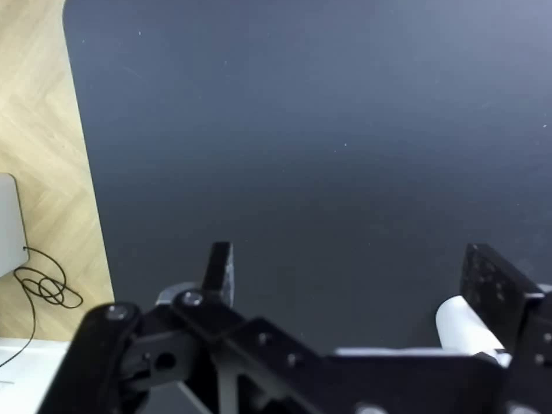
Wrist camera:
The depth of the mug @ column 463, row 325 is 20 inches.
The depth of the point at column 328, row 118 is 21 inches.
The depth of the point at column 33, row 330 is 66 inches.
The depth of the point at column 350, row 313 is 24 inches.
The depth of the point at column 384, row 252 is 22 inches.
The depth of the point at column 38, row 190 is 60 inches.
